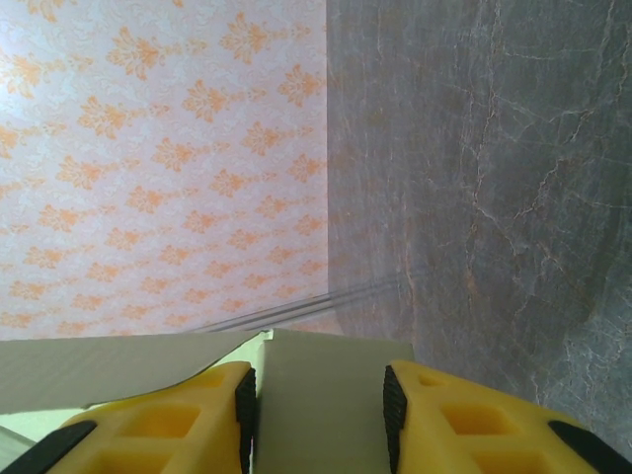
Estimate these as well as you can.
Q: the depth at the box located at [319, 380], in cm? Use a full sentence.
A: From the lens, the box is about 9.3 centimeters away.
